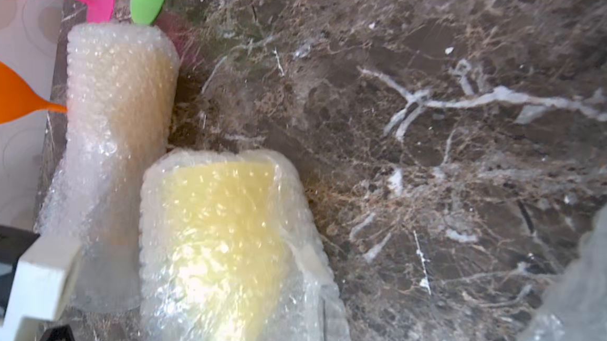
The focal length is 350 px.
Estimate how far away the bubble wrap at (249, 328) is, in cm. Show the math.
Real span ~ 12.4 cm
Edges: (146, 340), (345, 318)
Span in the image = sqrt((345 - 146)**2 + (340 - 318)**2) = 200 px
Distance from the camera = focal length * real span / span in the image = 350 * 12.4 / 200 = 21.7 cm
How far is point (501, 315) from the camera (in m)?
0.181
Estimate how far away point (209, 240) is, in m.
0.203
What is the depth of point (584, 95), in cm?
16.8
